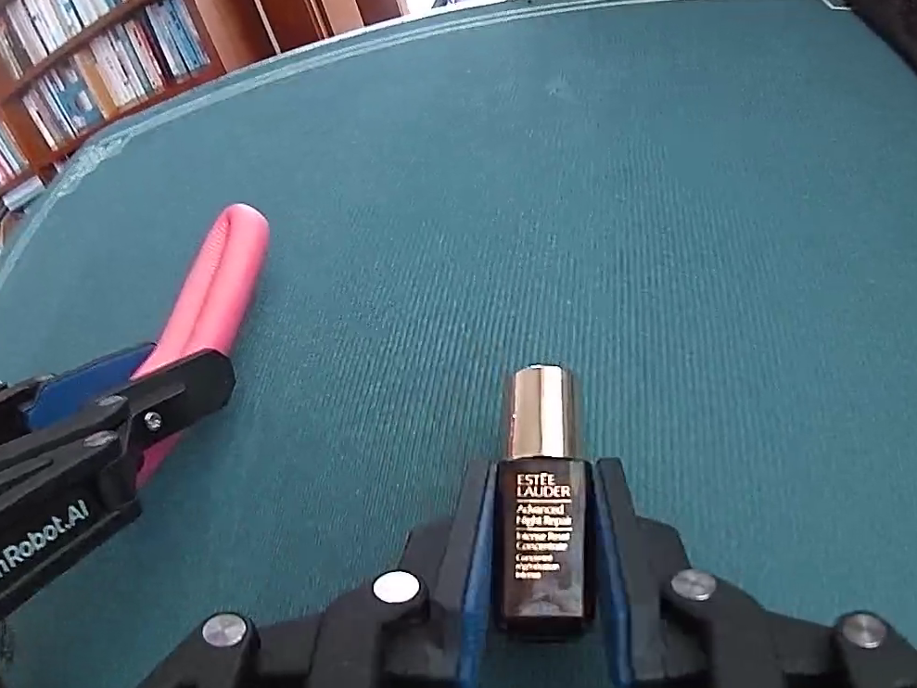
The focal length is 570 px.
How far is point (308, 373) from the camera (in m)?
0.182
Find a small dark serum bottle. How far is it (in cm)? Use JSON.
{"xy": [543, 526], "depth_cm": 9.6}
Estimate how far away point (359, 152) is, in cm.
26.5
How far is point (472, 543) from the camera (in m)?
0.086
